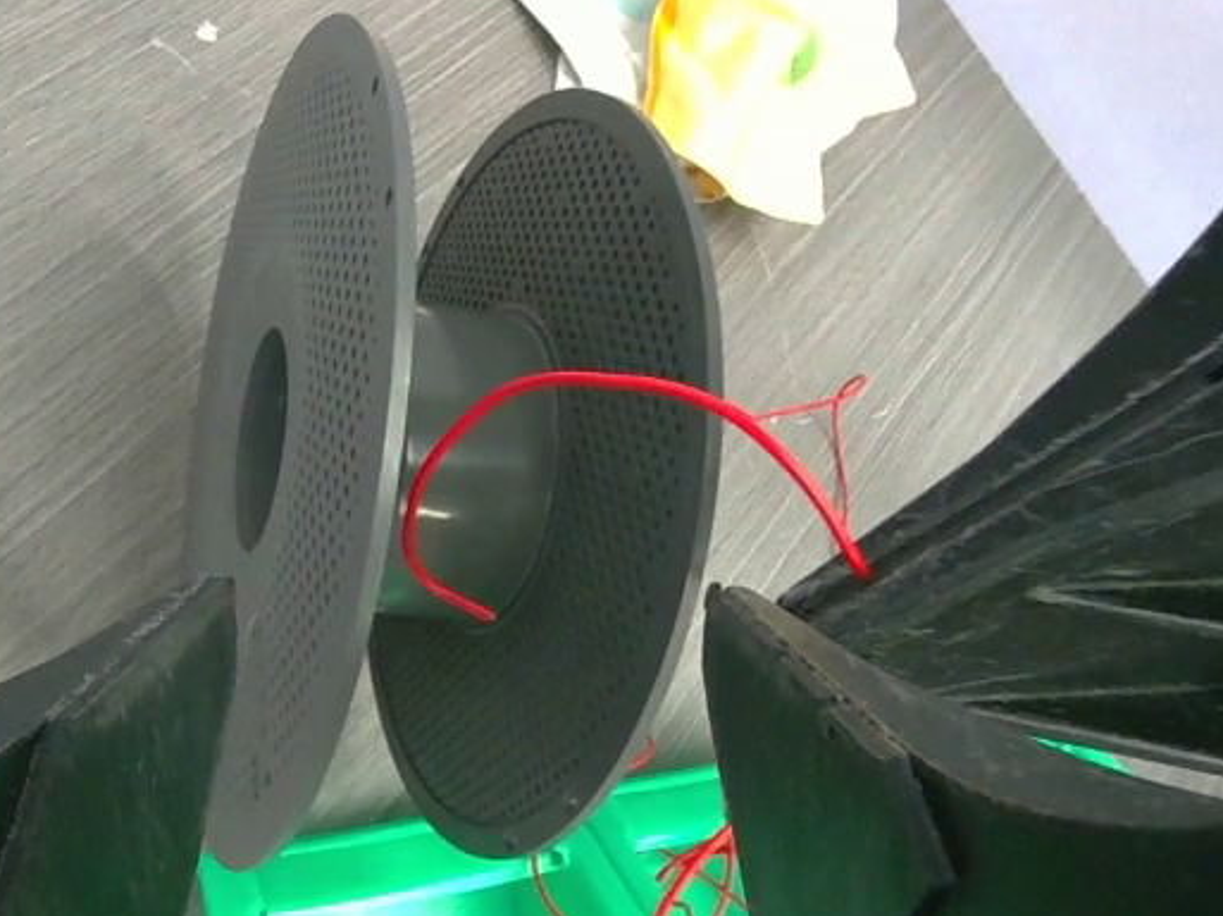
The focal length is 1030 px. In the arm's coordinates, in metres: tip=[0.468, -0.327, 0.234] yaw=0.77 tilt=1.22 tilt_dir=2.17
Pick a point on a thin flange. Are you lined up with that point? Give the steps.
Thin flange: at (311, 316)
Going straight down, the gripper lands at: (208, 712)
Error right in the picture ≈ -0.014 m (measured parallel to the ground, though from here the point appears right of the landing spot)
Error up in the picture ≈ 0.065 m
Picture right, in the arm's axes = (cos(yaw), sin(yaw)) = (cos(0.77), sin(0.77)) = (0.718, 0.696)
Picture up, in the arm's axes = (-sin(yaw), cos(yaw)) = (-0.696, 0.718)
Move = error right · picture right + error up · picture up = -0.014 · (0.718, 0.696) + 0.065 · (-0.696, 0.718) = (-0.055, 0.037) m
New position = tip + move = (0.468, -0.327) + (-0.055, 0.037) = (0.413, -0.290) m
Length of the move = √((-0.055)² + 0.037²) = 0.066 m
Lined up (within 0.02 m)? 0.066 ≥ 0.02, so no
